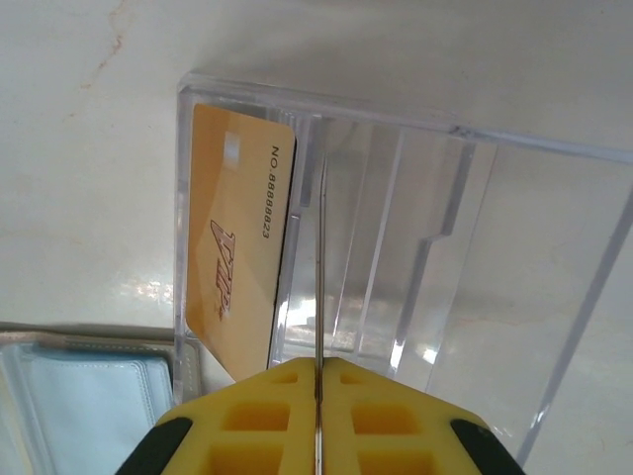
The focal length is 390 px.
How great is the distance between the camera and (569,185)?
0.456 ft

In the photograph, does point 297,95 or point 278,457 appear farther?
point 297,95

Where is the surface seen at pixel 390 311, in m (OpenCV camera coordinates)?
(0.031, 0.030, 0.160)

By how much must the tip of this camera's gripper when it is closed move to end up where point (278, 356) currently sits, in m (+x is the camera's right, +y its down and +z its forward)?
(-0.017, 0.019, 0.076)

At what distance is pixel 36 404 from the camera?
17.5cm

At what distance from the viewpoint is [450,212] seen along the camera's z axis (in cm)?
14.4

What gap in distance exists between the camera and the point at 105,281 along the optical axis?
163 mm

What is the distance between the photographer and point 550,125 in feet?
0.435

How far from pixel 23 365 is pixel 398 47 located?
0.201 metres

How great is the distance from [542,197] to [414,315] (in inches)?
2.58

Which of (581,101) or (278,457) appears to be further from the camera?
(581,101)

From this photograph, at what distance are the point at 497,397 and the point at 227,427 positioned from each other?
148 millimetres

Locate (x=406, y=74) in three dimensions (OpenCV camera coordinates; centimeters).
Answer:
(3.1, -5.5, 13.0)

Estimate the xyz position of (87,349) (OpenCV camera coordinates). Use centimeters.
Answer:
(-10.1, 5.0, 17.0)

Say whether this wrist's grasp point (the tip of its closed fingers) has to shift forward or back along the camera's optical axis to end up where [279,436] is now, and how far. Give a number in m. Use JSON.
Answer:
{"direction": "back", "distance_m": 0.035}

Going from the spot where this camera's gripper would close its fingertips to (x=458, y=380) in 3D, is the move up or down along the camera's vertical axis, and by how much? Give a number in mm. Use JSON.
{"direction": "down", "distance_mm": 29}

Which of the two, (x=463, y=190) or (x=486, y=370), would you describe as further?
(x=486, y=370)

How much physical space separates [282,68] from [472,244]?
0.095 meters

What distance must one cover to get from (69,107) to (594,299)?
213mm

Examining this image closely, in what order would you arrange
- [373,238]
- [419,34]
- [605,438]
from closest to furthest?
1. [419,34]
2. [373,238]
3. [605,438]

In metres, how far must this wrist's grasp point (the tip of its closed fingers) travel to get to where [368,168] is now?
0.077

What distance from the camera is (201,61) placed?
132mm

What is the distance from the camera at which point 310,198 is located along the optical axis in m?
0.146

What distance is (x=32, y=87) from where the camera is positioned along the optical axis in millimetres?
138

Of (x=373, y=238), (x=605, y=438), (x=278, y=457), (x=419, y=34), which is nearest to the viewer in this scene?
(x=278, y=457)

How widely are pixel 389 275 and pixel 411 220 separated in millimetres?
24

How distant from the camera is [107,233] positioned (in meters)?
0.156
